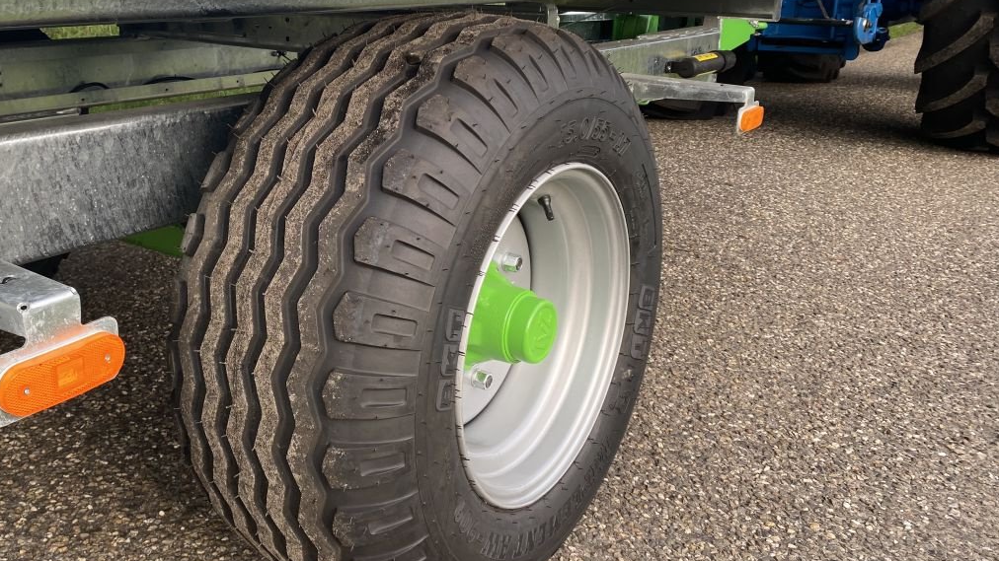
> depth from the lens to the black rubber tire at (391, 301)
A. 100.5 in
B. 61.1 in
B
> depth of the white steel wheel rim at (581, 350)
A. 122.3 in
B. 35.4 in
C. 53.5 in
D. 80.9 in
D
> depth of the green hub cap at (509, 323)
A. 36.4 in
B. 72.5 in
B
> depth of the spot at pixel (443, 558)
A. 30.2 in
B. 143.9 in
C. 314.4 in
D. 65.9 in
D
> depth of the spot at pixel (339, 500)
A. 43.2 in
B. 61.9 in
B
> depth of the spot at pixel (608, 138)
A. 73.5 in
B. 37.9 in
A
